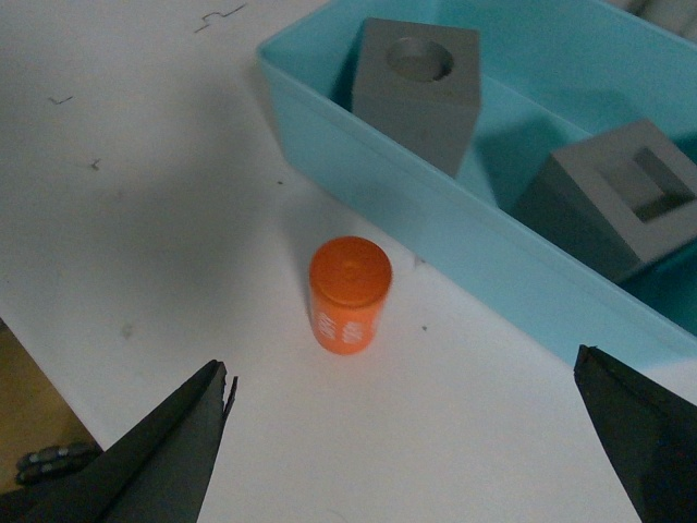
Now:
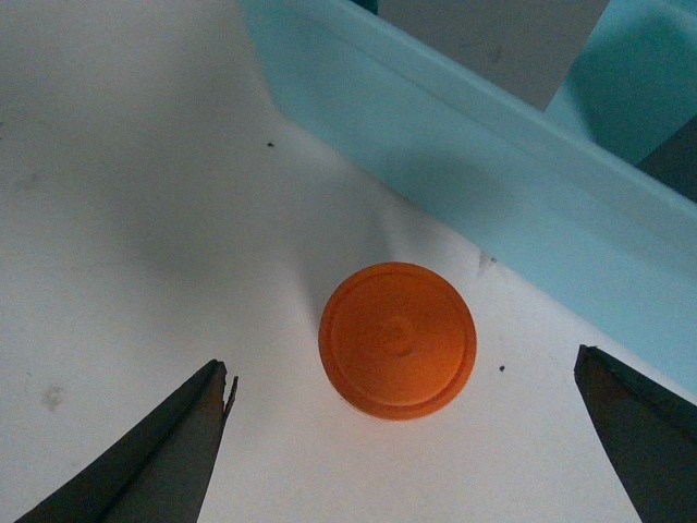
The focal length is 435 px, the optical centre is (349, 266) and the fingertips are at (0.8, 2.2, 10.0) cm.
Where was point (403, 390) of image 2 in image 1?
[352, 296]
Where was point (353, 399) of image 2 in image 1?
[324, 299]
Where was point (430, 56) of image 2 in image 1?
[380, 136]
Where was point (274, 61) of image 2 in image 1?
[288, 130]
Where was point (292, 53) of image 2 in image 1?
[299, 127]
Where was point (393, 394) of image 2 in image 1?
[346, 298]
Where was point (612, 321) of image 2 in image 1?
[494, 299]
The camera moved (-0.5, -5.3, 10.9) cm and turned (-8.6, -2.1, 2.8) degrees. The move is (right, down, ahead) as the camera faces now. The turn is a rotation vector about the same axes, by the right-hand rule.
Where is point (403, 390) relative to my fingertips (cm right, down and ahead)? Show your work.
Match in image 1: (352, 296)
Lens distortion: small
Corrected for the turn = (352, 296) rotated by (8.6, 2.1, -2.8) degrees = (368, 230)
Disparity in y = 230 − 390 = -160 px
Pixels from centre = 230 − 266 = -36 px
Depth = (focal length × move down − pixels from centre × move ahead) / disparity = (435 × (-5.3) − (-36) × 10.9) / (-160) = (-2305.5 − (-392.4)) / (-160) = -1913.1 / (-160) = 12.0 cm
Right of the camera = (x − centre x) × depth / focal length = (403 − 349) × 12.0 / 435 = 1.5 cm
Down from the camera = (y − centre y) × depth / focal length = (390 − 266) × 12.0 / 435 = 3.4 cm
Offset = (right, down, depth) − fingertips = (1.5, 3.4, 12.0) − (0.8, 2.2, 10.0) = (0.7, 1.2, 2.0) cm
Would the fingertips close on that exact spot? no
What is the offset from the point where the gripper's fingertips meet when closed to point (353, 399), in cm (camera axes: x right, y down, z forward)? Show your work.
Match in image 1: (324, 299)
Lens distortion: small
Corrected for the turn = (324, 299) rotated by (8.6, 2.1, -2.8) degrees = (340, 234)
Disparity in y = 234 − 399 = -165 px
Pixels from centre = 234 − 266 = -32 px
Depth = (focal length × move down − pixels from centre × move ahead) / disparity = (435 × (-5.3) − (-32) × 10.9) / (-165) = (-2305.5 − (-348.8)) / (-165) = -1956.7 / (-165) = 11.9 cm
Right of the camera = (x − centre x) × depth / focal length = (353 − 349) × 11.9 / 435 = 0.1 cm
Down from the camera = (y − centre y) × depth / focal length = (399 − 266) × 11.9 / 435 = 3.6 cm
Offset = (right, down, depth) − fingertips = (0.1, 3.6, 11.9) − (0.8, 2.2, 10.0) = (-0.7, 1.4, 1.9) cm
Would the fingertips close on that exact spot? no
